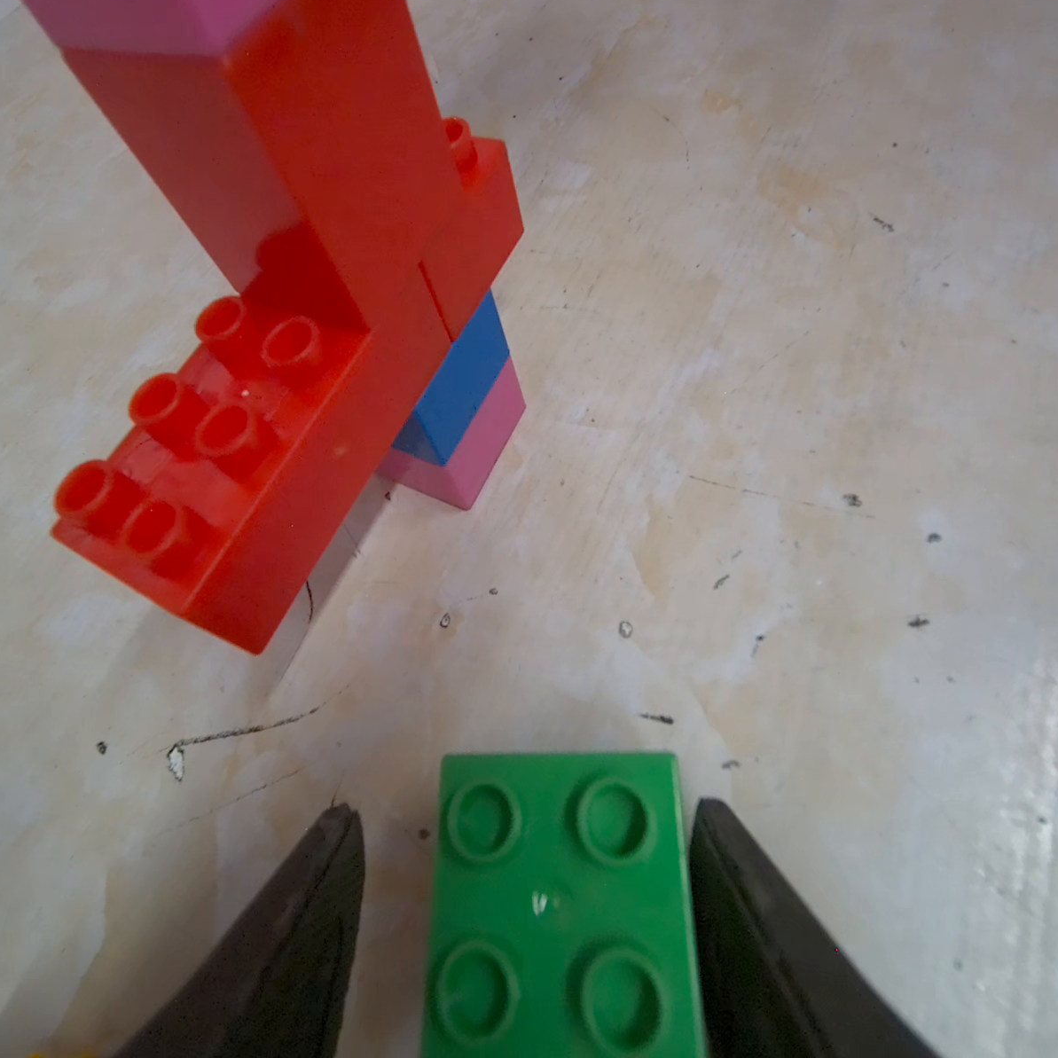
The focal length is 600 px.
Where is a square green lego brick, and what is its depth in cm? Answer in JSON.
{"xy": [563, 949], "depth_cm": 7.2}
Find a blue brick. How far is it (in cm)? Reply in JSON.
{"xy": [463, 383], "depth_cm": 12.4}
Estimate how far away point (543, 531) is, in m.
0.138
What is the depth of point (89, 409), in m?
0.190
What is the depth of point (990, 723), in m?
0.103
